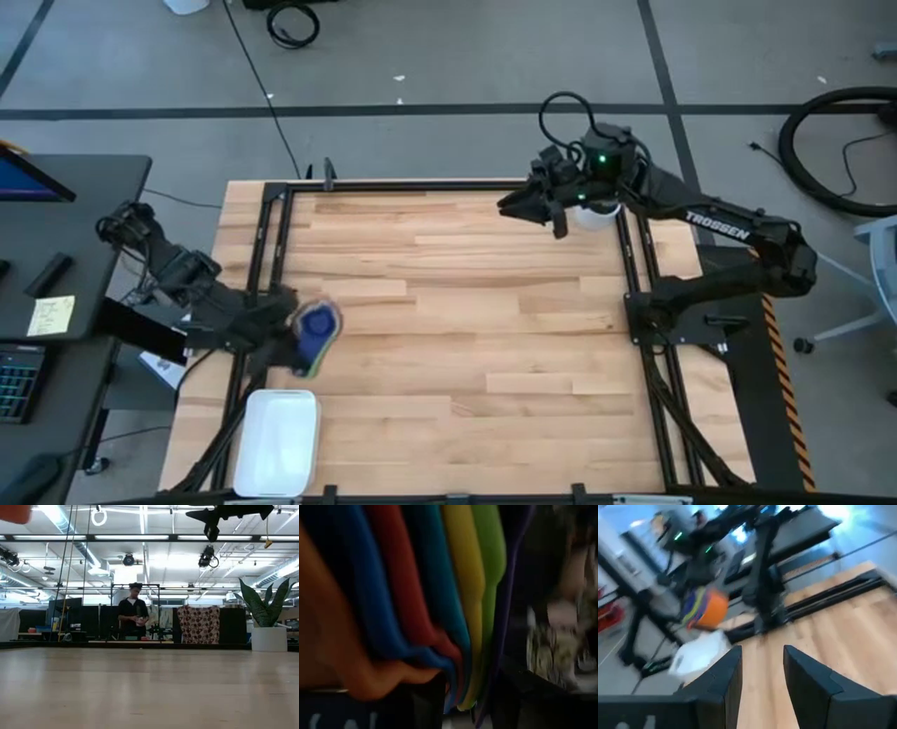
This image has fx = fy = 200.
Distance of the stacked handles near (433, 598) from camera < 5cm?
=> no
How far off is the spot at pixel (502, 623) from whoever took this picture (cm)?
=> 7.3cm
How far back from the lens is the spot at pixel (459, 549) (cm)?
=> 5.7cm
distance camera the spot at pixel (457, 652)
Use cm.
=> 7.4cm
What's the depth to the spot at pixel (396, 603) (cm)?
=> 5.6cm
